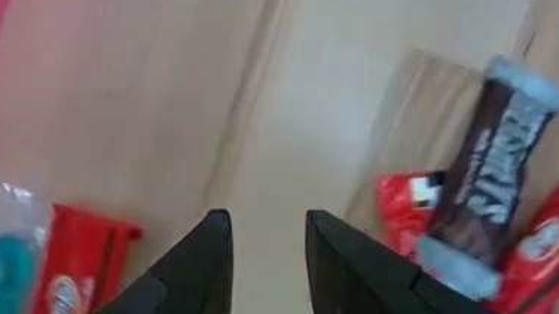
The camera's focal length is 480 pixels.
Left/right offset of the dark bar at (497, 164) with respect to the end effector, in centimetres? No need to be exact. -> Right: 9 centimetres
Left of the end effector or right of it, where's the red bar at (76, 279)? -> Left
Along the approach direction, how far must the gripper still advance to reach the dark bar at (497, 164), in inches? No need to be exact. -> 3 inches
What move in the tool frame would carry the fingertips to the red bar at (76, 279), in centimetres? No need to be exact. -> Left: 7 centimetres, down: 6 centimetres and forward: 6 centimetres
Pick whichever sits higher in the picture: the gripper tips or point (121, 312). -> The gripper tips
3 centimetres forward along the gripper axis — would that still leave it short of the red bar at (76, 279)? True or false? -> True
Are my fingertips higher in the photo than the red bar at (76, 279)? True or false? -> True
